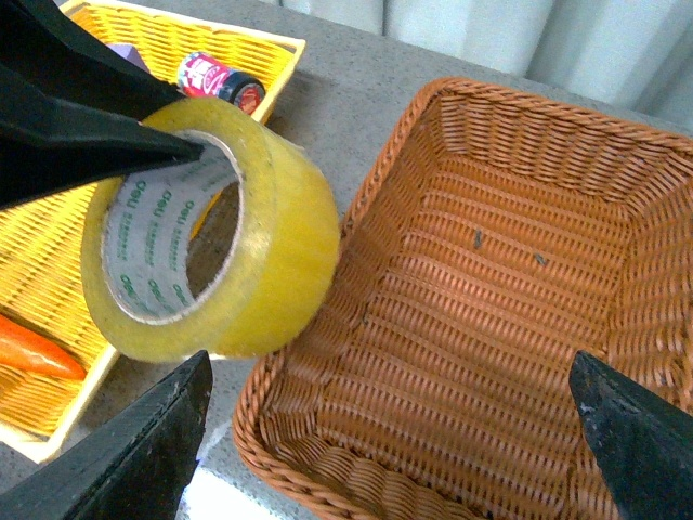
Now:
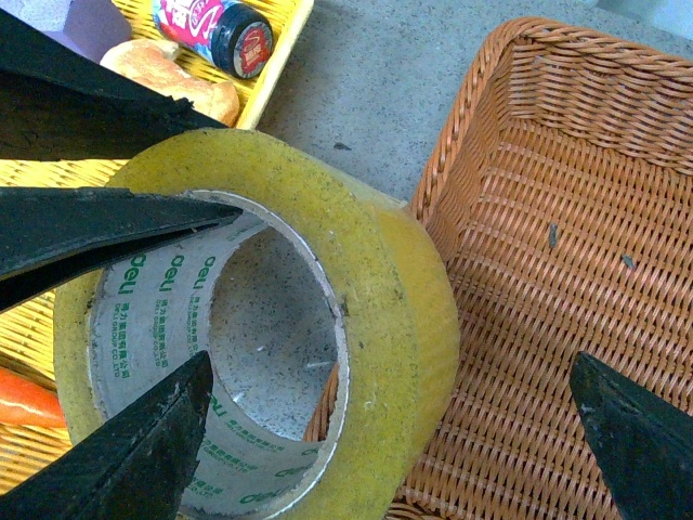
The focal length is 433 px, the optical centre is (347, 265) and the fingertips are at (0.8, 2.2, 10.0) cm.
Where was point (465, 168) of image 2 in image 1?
[402, 183]
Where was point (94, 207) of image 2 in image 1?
[118, 124]
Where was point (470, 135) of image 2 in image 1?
[405, 158]
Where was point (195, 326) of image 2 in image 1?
[176, 250]
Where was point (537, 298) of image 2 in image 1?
[463, 287]
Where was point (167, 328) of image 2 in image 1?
[156, 243]
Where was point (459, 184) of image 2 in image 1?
[398, 195]
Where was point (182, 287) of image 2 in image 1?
[169, 218]
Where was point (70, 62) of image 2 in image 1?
[117, 60]
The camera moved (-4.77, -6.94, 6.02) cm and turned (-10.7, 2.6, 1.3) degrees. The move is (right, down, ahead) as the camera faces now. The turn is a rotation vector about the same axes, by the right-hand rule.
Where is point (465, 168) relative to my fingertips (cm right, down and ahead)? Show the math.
Same point in image 1: (402, 183)
Lens distortion: small
Corrected for the turn = (402, 183) rotated by (10.7, -2.6, -1.3) degrees = (382, 95)
Disparity in x = 382 - 465 = -83 px
Pixels from centre = 382 - 347 = 35 px
Depth = (focal length * move right - pixels from centre * move ahead) / disparity = (433 * (-4.77) - 35 * 6.02) / (-83) = (-2065.41 - 210.7) / (-83) = -2276.11 / (-83) = 27.4 cm
Right of the camera = (x - centre x) * depth / focal length = (465 - 347) * 27.4 / 433 = 7.5 cm
Down from the camera = (y - centre y) * depth / focal length = (168 - 265) * 27.4 / 433 = -6.1 cm
Offset = (right, down, depth) - fingertips = (7.5, -6.1, 27.4) - (0.8, 2.2, 10.0) = (6.7, -8.3, 17.4) cm
Between the fingers? no
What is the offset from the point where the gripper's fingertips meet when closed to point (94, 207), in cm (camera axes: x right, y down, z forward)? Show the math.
Same point in image 1: (118, 124)
Lens distortion: small
Corrected for the turn = (118, 124) rotated by (10.7, -2.6, -1.3) degrees = (67, 28)
Disparity in y = 28 - 207 = -179 px
Pixels from centre = 28 - 265 = -237 px
Depth = (focal length * move down - pixels from centre * move ahead) / disparity = (433 * (-6.94) - (-237) * 6.02) / (-179) = (-3005.02 - (-1426.74)) / (-179) = -1578.28 / (-179) = 8.8 cm
Right of the camera = (x - centre x) * depth / focal length = (94 - 347) * 8.8 / 433 = -5.1 cm
Down from the camera = (y - centre y) * depth / focal length = (207 - 265) * 8.8 / 433 = -1.2 cm
Offset = (right, down, depth) - fingertips = (-5.1, -1.2, 8.8) - (0.8, 2.2, 10.0) = (-5.9, -3.4, -1.2) cm
Between the fingers? no
